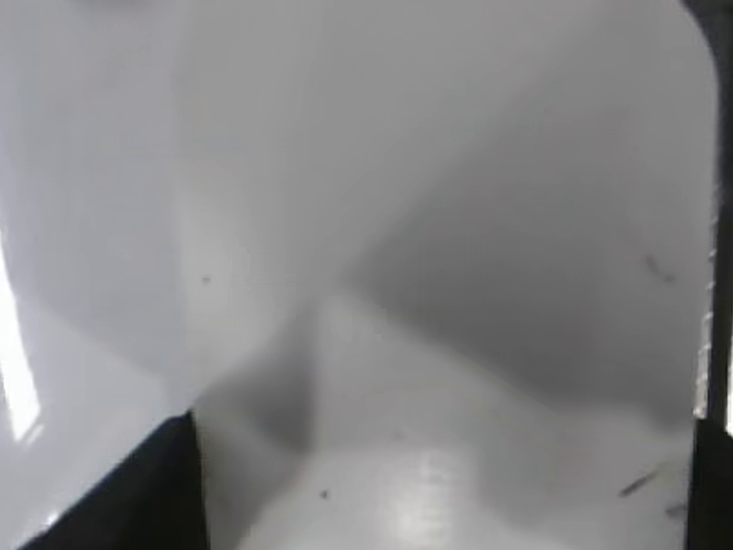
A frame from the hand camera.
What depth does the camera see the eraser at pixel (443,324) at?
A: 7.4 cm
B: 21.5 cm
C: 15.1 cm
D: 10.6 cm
D: 10.6 cm
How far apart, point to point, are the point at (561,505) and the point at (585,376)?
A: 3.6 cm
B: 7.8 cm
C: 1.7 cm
C: 1.7 cm
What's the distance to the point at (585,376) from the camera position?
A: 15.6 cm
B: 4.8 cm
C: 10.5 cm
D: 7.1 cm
C: 10.5 cm
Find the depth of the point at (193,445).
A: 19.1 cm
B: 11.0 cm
B: 11.0 cm
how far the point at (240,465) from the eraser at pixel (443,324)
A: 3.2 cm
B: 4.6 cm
A: 3.2 cm
